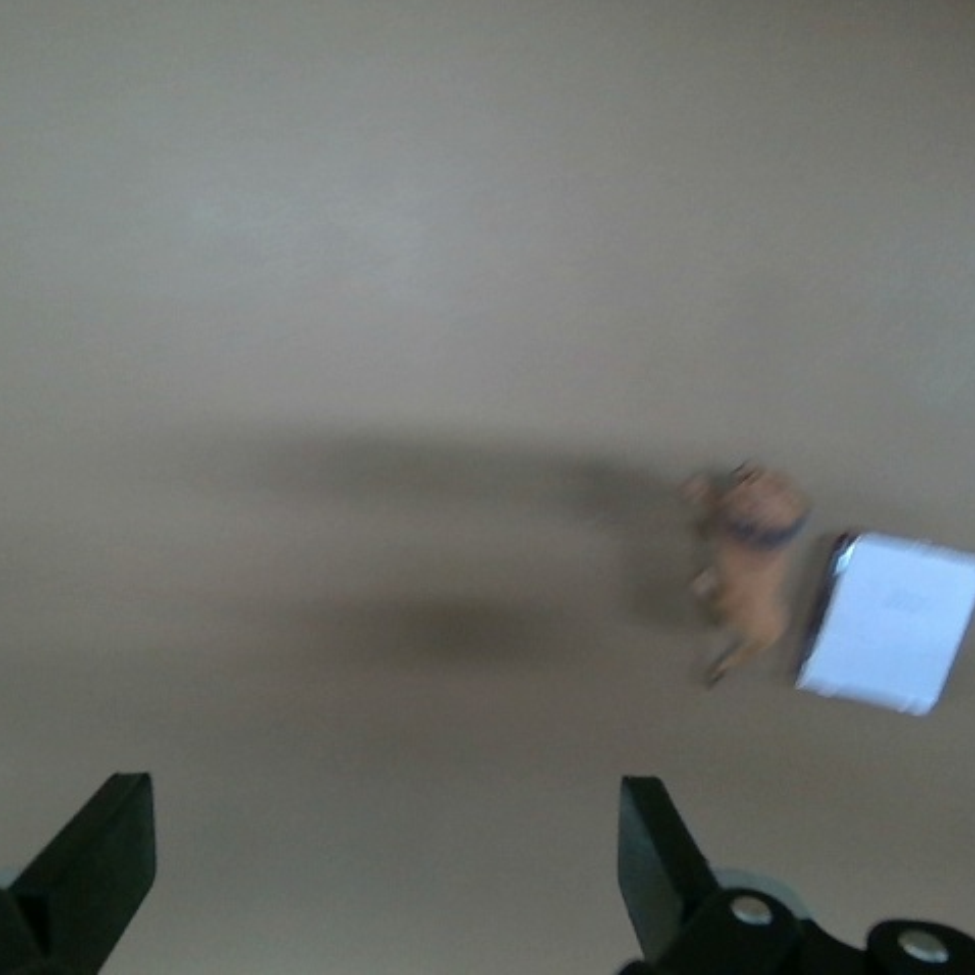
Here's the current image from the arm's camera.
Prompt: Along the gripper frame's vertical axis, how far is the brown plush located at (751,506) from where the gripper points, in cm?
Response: up: 4.0

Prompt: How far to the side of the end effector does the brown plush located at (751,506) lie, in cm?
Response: right: 14.8

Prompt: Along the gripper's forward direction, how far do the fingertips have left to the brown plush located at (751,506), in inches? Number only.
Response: 7.4

